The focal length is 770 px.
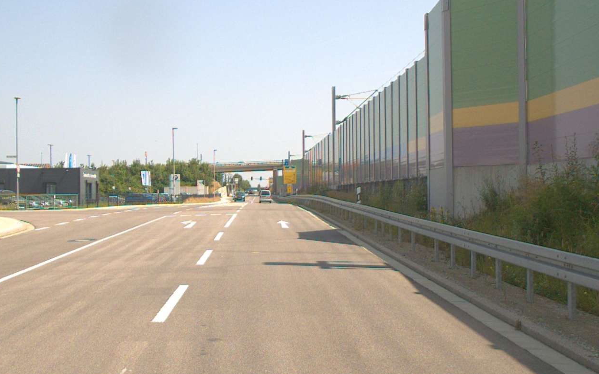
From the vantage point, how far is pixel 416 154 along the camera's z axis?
32.4 metres

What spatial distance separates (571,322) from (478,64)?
12948 mm

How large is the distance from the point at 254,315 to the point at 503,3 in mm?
13695

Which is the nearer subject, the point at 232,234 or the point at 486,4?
the point at 486,4

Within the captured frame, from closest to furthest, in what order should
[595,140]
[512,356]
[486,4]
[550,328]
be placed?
[512,356], [550,328], [595,140], [486,4]

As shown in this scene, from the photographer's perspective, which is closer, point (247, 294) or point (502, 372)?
point (502, 372)

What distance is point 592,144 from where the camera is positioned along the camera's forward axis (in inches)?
541

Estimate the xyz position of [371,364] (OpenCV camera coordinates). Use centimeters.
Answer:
(62, 147, 675)

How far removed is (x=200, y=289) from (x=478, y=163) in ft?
37.5

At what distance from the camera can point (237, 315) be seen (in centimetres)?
905

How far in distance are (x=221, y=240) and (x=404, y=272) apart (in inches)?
309

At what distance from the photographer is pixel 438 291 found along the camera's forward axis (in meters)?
11.6

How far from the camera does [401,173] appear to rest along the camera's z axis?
119ft

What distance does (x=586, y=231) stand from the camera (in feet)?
42.2

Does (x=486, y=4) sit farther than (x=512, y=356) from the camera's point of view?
Yes

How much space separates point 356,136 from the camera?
52414mm

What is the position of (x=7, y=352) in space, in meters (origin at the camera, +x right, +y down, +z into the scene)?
(-2.77, 1.50, 7.26)

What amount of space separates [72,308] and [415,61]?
24.8 metres

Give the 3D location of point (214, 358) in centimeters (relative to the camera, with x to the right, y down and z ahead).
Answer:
(-76, 146, 687)

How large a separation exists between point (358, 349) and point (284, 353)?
778 millimetres

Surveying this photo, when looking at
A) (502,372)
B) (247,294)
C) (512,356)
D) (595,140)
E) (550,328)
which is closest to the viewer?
(502,372)

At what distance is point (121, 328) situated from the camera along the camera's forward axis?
8214 millimetres

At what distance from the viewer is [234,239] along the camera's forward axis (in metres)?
21.2
